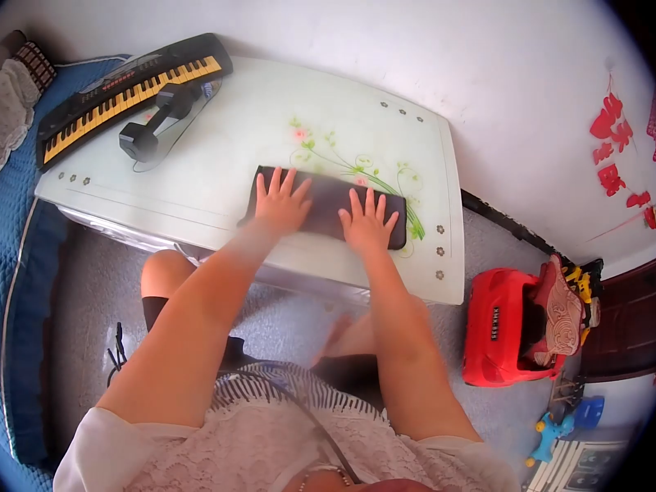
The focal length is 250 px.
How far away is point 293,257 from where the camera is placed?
1.676 feet

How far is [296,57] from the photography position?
0.727 m

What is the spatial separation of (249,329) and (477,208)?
4.921 feet

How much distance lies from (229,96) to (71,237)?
37.46 inches

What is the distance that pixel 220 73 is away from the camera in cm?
60.4

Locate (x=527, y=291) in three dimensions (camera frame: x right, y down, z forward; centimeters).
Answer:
(92.8, 20.8, 88.1)

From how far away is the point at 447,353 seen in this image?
1.121 m

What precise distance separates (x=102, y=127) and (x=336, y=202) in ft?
2.379

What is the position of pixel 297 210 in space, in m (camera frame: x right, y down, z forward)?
(-0.063, -0.074, 0.524)

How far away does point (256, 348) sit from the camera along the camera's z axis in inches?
33.84

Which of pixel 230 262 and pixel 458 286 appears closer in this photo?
pixel 230 262

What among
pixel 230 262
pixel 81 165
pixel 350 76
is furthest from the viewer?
pixel 350 76

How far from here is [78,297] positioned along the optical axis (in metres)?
0.668

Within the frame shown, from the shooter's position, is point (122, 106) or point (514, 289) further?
point (514, 289)

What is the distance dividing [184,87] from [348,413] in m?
0.788

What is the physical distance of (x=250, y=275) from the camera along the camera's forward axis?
0.380 meters

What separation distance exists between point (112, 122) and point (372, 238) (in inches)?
31.55

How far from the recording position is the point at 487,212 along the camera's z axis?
1433 millimetres

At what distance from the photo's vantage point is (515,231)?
1458mm

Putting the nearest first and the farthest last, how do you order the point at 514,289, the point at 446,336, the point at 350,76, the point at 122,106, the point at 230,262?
the point at 230,262
the point at 122,106
the point at 350,76
the point at 514,289
the point at 446,336

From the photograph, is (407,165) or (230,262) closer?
(230,262)

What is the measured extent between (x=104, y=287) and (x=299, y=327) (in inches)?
33.52

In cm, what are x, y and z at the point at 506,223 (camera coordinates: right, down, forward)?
(122.6, -14.7, 139.9)
